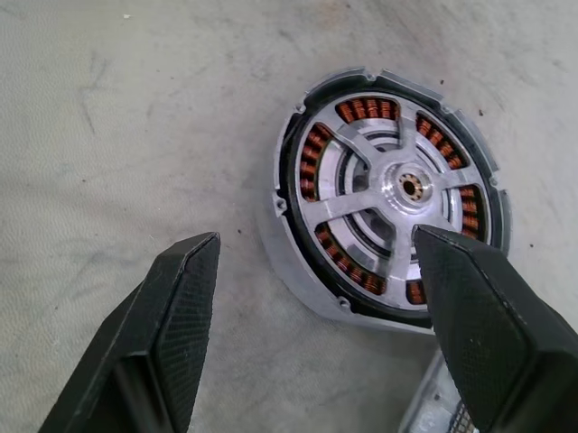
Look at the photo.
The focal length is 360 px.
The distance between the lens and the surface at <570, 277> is 18.7 centimetres.
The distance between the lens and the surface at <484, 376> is 6.8 centimetres.
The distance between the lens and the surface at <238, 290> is 13.0 centimetres.
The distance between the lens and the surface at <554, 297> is 17.9 centimetres.
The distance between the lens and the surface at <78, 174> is 12.3 centimetres.
